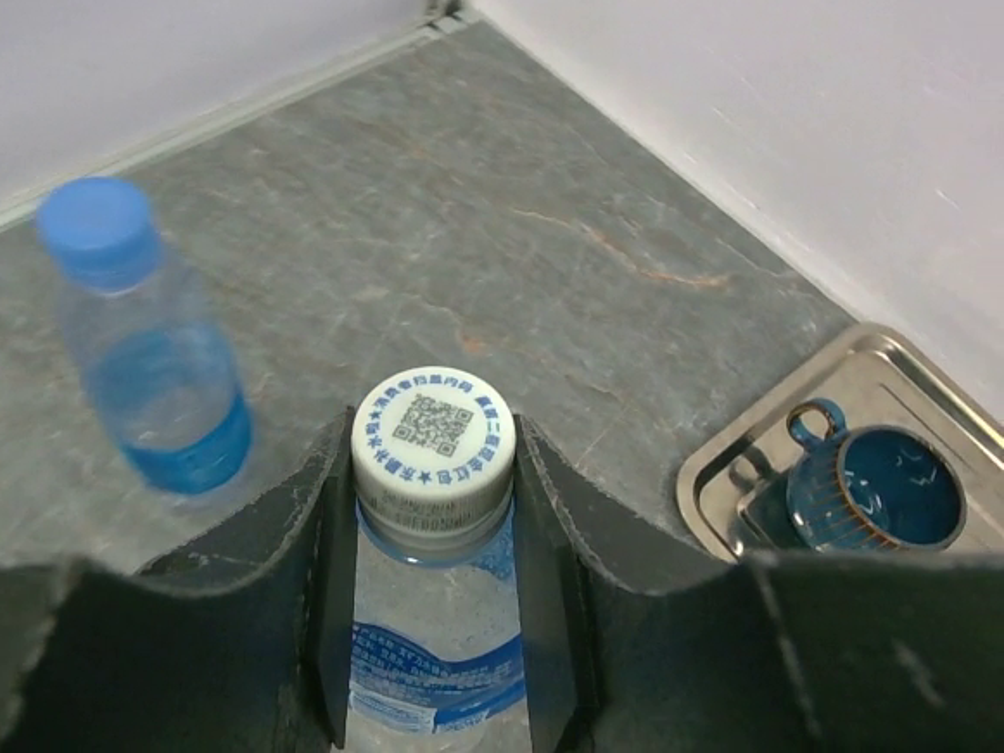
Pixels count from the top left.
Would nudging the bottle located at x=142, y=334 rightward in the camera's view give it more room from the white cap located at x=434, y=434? no
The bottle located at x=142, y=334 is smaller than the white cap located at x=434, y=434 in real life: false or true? false
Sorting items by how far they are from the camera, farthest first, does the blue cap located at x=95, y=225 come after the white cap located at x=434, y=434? no
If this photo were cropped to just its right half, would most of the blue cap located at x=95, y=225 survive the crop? no
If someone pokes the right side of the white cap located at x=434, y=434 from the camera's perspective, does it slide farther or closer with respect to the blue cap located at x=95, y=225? closer
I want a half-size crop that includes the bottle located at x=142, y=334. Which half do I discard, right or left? right
